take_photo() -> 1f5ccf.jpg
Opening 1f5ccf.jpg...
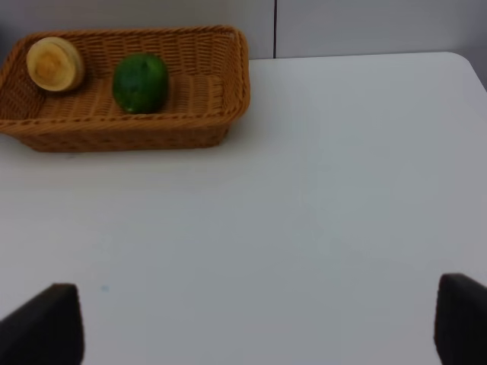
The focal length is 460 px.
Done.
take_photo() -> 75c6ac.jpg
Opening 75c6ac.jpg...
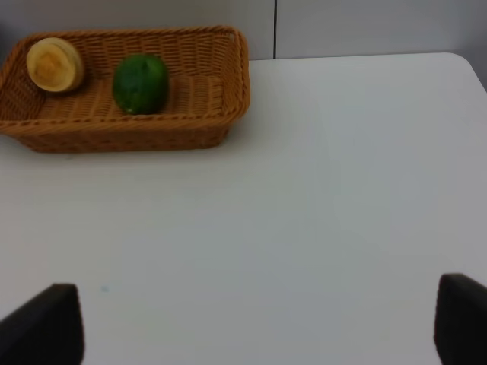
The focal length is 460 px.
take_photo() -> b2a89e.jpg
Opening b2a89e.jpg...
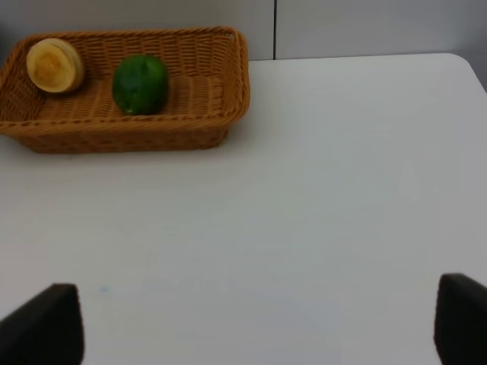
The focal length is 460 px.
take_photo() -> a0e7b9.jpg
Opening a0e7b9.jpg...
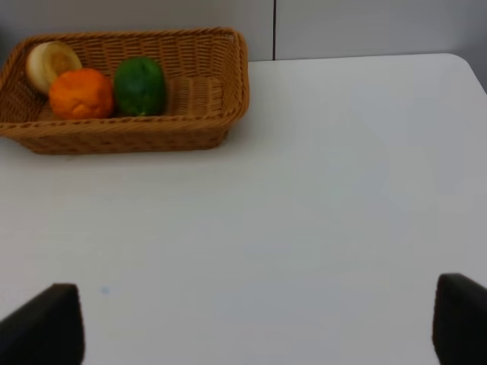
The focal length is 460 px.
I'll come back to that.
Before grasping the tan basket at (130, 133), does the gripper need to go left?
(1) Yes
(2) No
1
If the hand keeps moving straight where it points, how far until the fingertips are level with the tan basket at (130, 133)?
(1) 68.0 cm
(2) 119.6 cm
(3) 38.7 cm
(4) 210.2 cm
3
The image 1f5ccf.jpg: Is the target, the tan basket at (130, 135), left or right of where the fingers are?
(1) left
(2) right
1
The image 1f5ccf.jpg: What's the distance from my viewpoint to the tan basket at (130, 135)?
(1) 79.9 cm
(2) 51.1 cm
2
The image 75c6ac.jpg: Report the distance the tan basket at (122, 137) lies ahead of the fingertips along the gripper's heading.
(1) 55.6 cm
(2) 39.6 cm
2
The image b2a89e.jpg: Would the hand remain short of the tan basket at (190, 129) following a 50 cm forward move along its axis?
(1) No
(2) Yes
1
